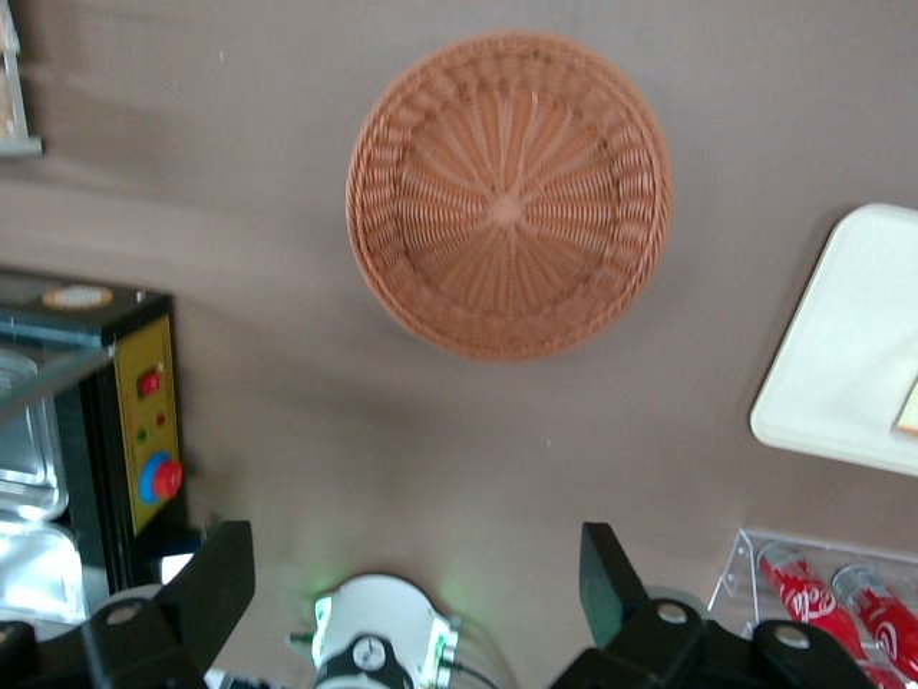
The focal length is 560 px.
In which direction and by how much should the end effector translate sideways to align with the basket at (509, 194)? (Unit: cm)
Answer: right 6.0
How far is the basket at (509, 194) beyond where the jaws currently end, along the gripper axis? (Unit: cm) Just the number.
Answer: 40.6
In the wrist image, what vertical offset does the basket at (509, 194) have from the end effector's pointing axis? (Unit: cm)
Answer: up 14.0
